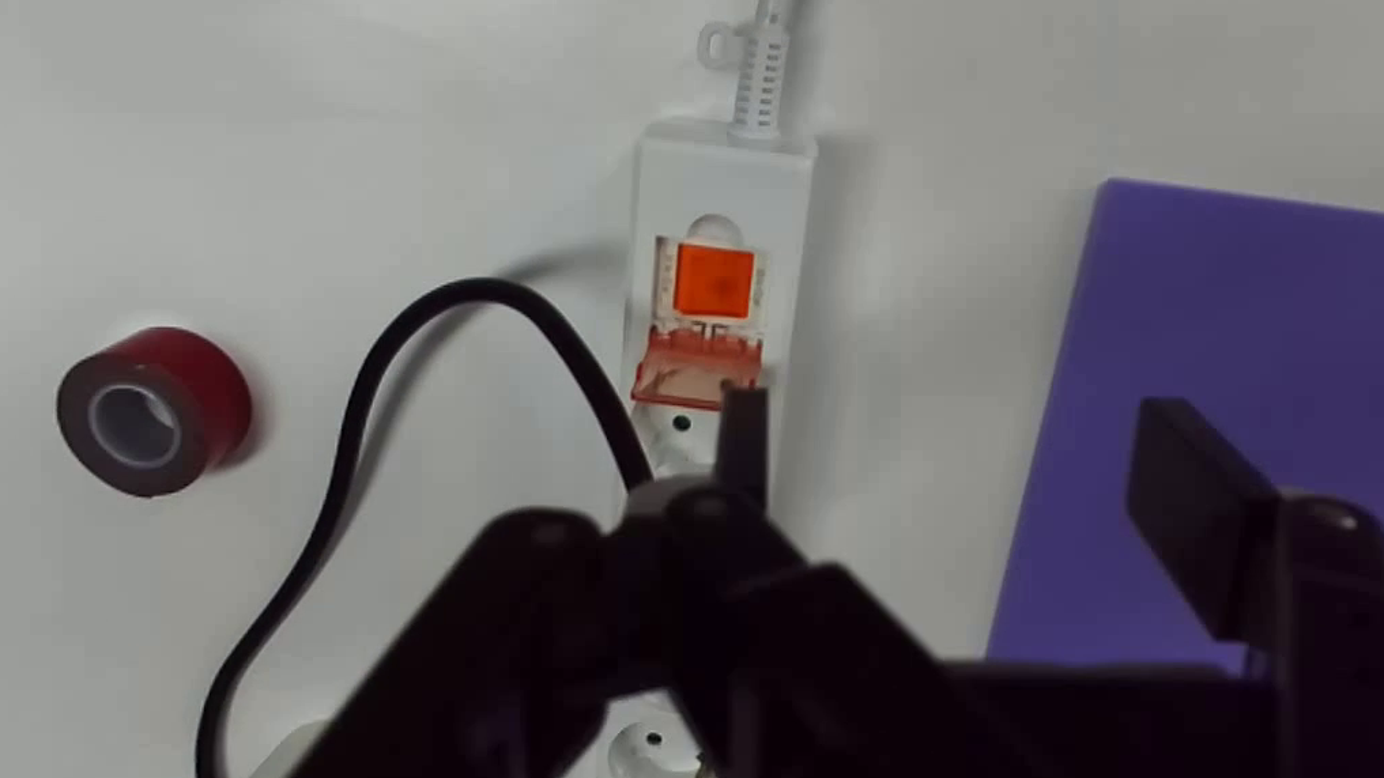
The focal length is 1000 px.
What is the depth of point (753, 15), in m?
0.286
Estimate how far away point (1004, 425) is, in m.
0.325
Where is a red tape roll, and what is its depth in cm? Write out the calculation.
Location: (150, 396)
Edges: (120, 341), (191, 482)
Apparent size = sqrt((191 - 120)^2 + (482 - 341)^2) = 158 px
Physical size ≈ 4.9 cm
Depth = focal length * physical size / apparent size = 1000 * 4.9 / 158 = 31.0 cm
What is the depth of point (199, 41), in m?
0.299
